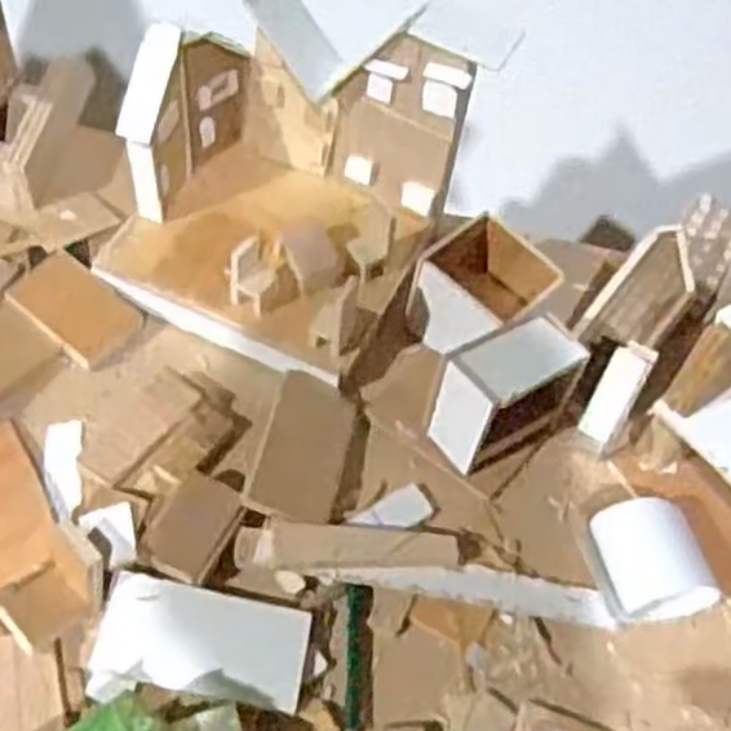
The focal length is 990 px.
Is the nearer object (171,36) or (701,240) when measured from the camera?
(171,36)

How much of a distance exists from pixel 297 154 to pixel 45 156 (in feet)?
0.557

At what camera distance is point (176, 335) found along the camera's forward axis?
23.89 inches

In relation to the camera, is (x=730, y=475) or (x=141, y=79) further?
(x=141, y=79)

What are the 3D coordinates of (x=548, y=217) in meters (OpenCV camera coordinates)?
(0.193, -0.157, 1.058)

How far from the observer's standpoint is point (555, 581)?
539 mm

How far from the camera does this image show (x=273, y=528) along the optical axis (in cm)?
52.2

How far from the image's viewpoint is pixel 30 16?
102.6cm

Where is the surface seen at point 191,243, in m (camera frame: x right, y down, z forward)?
(-0.111, -0.078, 0.623)

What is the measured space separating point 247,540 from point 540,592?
0.515 ft

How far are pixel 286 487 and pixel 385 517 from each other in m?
0.058

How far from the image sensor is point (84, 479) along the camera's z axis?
0.540 metres

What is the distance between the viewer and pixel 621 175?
1.025 m

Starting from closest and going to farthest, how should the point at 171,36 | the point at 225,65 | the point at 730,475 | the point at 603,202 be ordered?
the point at 730,475 < the point at 171,36 < the point at 225,65 < the point at 603,202

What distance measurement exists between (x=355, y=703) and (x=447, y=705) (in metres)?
0.045

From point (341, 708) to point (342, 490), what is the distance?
0.394 feet

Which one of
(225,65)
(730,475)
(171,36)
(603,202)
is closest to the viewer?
(730,475)

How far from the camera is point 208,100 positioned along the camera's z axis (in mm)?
622

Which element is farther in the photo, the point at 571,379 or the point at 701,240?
the point at 701,240

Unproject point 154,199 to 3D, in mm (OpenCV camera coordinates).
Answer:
(-132, -104, 611)

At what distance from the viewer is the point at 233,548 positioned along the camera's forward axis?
0.525 m

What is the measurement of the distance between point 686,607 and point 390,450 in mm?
177

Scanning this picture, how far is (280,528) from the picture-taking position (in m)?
0.522
